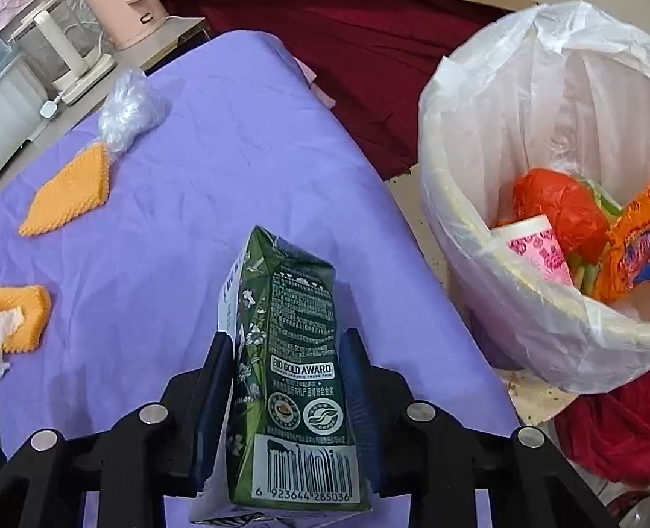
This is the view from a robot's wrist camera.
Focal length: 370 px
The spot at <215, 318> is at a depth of 0.21 m.
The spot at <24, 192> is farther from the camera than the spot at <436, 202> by 0.19 m.
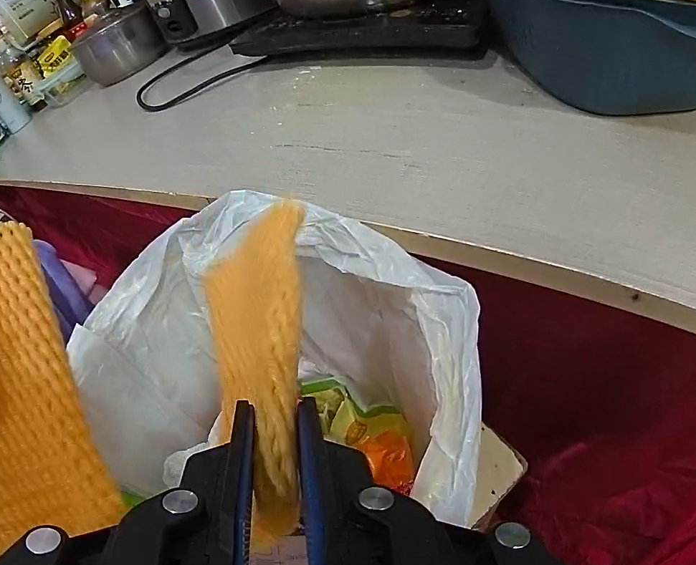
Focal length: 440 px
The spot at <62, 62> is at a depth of 0.80 m.
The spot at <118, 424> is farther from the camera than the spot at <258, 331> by 0.13 m.
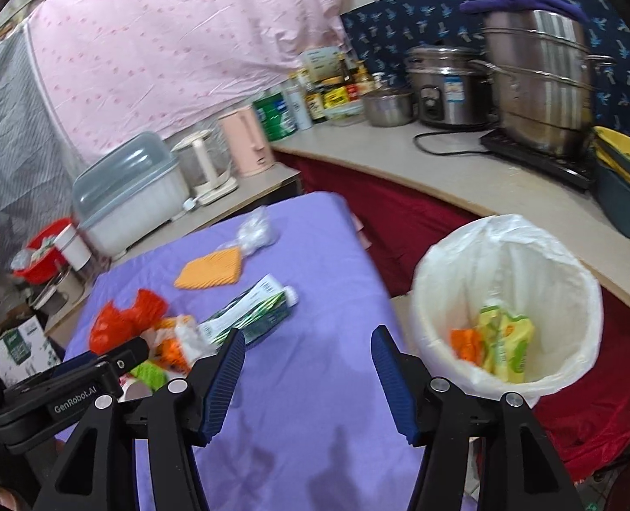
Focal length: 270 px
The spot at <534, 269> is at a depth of 0.30 m.
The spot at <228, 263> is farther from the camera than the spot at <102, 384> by 0.35 m.
